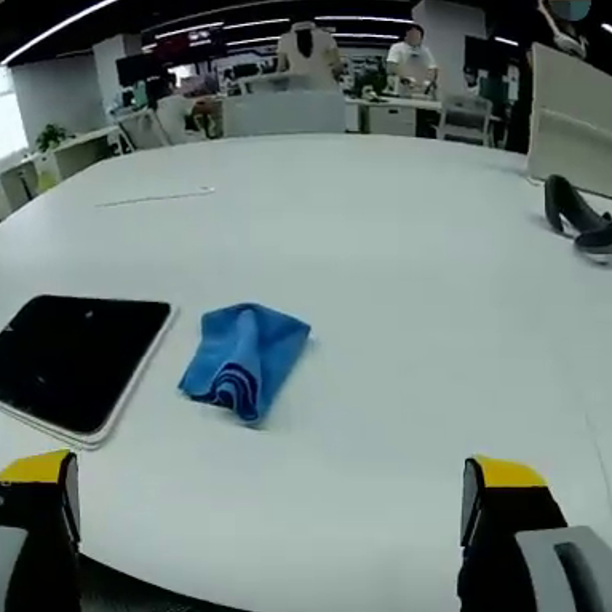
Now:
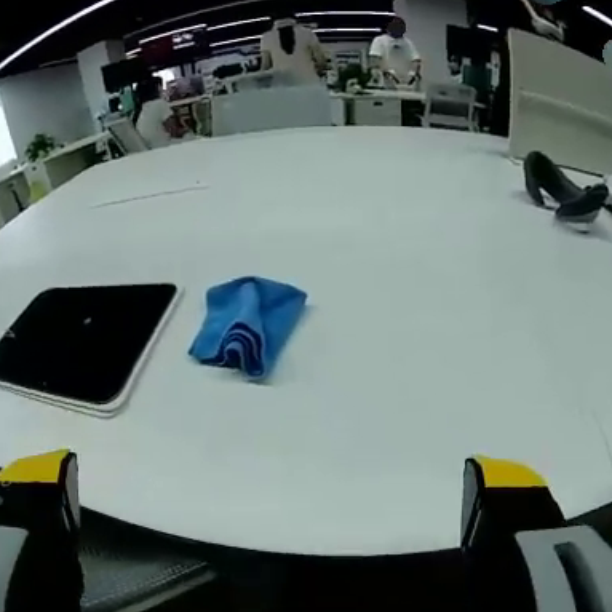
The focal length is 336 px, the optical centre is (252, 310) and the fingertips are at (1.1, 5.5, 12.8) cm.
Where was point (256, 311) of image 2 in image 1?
[254, 345]
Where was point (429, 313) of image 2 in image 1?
[441, 354]
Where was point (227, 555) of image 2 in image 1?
[213, 607]
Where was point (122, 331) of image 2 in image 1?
[111, 350]
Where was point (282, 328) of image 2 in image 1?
[281, 365]
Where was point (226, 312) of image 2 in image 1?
[222, 342]
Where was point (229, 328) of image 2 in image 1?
[223, 367]
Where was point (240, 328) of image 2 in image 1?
[234, 369]
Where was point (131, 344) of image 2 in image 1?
[120, 366]
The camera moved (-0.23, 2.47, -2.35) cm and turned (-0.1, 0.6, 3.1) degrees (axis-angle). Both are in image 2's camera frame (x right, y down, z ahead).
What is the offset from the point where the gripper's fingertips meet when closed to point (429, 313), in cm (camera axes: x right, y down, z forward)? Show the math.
Match in image 1: (441, 354)
Lens distortion: too large to triangulate
Depth: about 27.1 cm
Right of the camera: about 15.7 cm
Down from the camera: about 0.3 cm
From the fingertips = (right, down, depth) - fingertips = (15.7, 0.3, 27.1) - (1.1, 5.5, 12.8) = (14.6, -5.2, 14.3) cm
If I closed now, would that point be between the fingertips? no
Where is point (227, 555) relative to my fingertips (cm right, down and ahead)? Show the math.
Match in image 1: (213, 607)
Lens distortion: too large to triangulate
Depth: about 15.5 cm
Right of the camera: about -1.4 cm
Down from the camera: about 14.0 cm
From the fingertips = (right, down, depth) - fingertips = (-1.4, 14.0, 15.5) - (1.1, 5.5, 12.8) = (-2.5, 8.5, 2.7) cm
If I closed now, would that point be between the fingertips? no
